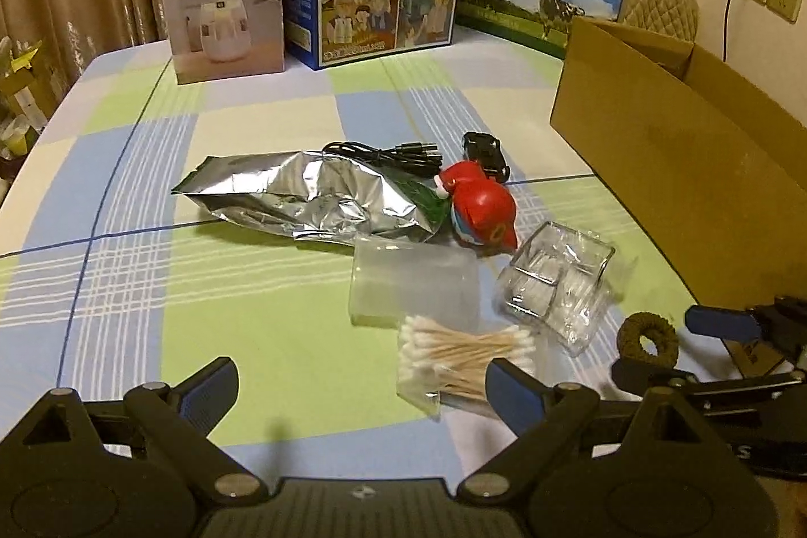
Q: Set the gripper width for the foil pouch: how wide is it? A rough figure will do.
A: I'd say 6 centimetres.
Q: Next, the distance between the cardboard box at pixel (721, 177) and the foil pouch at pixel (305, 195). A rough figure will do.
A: roughly 29 centimetres
